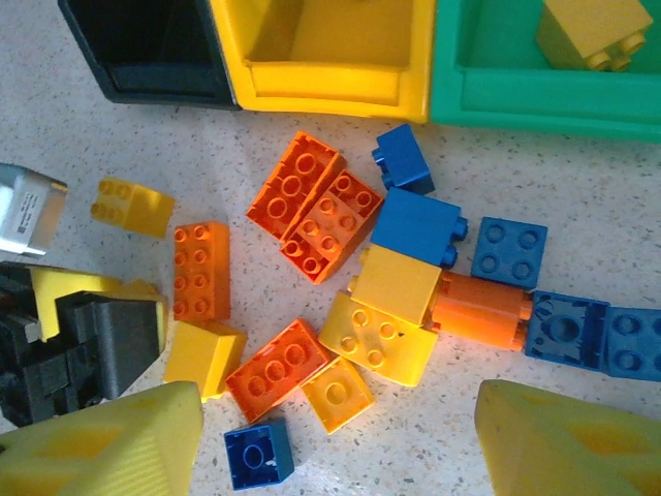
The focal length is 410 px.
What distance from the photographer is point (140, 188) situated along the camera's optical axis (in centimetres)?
27.0

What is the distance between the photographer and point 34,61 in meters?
0.38

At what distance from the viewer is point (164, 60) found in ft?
1.06

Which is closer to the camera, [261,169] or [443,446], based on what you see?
[443,446]

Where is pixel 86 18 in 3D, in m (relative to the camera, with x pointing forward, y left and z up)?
(0.266, 0.164, 0.156)

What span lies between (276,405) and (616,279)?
0.20 meters

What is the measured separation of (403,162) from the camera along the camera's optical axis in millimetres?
214

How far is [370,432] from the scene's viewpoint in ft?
0.75

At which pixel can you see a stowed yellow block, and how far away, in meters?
(589, 26), 0.191 meters

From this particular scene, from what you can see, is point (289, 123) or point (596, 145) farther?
point (289, 123)

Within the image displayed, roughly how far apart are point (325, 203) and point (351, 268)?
0.04 m

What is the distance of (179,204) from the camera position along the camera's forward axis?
30.0 centimetres

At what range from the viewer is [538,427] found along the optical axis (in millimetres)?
68

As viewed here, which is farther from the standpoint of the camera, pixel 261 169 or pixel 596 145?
pixel 261 169

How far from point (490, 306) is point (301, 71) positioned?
0.16m

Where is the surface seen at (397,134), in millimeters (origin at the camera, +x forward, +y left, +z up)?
(218, -35, 63)

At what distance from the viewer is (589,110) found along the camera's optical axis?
0.18 meters

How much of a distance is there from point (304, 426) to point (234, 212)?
14.8 cm

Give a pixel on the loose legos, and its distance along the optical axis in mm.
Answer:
(315, 222), 236 mm
